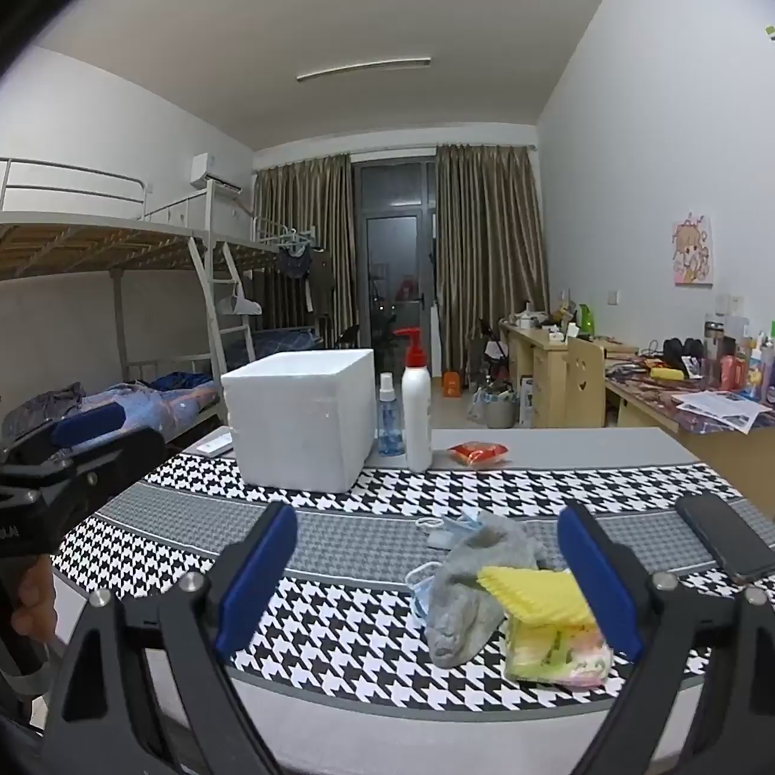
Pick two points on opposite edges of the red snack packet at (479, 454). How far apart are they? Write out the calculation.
Physical span ~ 8.4 cm
Endpoints: (449, 454), (505, 454)
Span in pixels = 505 - 449 = 56 px
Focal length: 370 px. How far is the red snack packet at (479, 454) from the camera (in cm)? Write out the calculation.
Distance from the camera = focal length * physical span / span in pixels = 370 * 8.4 / 56 = 55.5 cm
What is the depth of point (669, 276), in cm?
140.6
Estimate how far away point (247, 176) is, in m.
3.40
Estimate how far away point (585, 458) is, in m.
0.53
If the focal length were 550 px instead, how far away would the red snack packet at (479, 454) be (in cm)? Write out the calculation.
Distance from the camera = focal length * physical span / span in pixels = 550 * 8.4 / 56 = 82.5 cm
